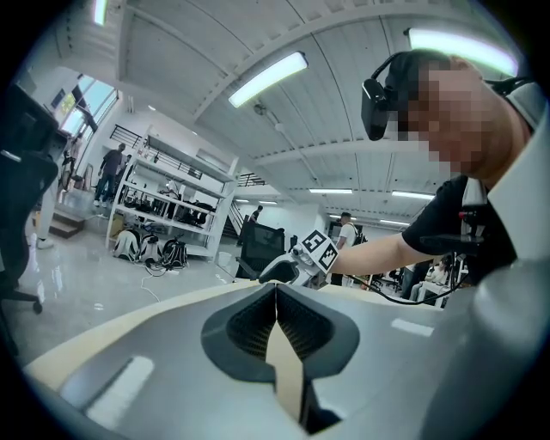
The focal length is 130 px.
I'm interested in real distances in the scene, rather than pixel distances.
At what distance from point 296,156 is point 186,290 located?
3075 mm

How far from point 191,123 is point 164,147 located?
943 mm

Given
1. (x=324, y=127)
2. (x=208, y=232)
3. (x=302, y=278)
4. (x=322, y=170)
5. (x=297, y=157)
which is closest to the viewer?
(x=302, y=278)

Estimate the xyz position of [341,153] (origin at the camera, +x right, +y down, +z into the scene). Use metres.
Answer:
(1.296, -1.282, 2.177)

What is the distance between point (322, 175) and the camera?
3468mm

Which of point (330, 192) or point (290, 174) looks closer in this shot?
point (330, 192)

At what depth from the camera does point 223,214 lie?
300.5 cm

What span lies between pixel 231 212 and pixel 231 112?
5.30 metres

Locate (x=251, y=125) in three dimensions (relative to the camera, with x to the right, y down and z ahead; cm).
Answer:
(-46.2, -191.4, 225.4)

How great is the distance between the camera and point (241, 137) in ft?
8.92

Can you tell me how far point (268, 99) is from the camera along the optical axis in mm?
1595

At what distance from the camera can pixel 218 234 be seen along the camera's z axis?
2932mm

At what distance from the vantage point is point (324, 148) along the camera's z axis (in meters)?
2.28

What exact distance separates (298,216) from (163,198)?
4448 mm

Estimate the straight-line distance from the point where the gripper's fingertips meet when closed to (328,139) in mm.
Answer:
2752

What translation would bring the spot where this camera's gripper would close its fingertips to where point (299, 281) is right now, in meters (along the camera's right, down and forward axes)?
(0.053, 0.096, 0.182)

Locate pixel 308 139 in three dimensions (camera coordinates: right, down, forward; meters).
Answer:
(0.671, -1.598, 2.298)

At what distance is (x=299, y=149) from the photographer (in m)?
2.61

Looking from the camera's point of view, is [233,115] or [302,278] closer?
[302,278]

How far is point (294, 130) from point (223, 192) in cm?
207.5

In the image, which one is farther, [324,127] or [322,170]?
[322,170]

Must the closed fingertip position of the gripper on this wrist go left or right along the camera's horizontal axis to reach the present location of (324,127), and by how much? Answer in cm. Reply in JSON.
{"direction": "right", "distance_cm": 85.9}

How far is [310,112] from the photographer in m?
1.67

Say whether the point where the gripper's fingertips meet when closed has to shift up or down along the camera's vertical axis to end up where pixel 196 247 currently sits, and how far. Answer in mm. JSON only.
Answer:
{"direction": "down", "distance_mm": 556}

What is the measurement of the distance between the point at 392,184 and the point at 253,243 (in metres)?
3.69

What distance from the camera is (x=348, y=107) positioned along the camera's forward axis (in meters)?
1.37

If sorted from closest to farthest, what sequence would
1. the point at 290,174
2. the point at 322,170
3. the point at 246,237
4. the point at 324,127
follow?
1. the point at 246,237
2. the point at 324,127
3. the point at 322,170
4. the point at 290,174
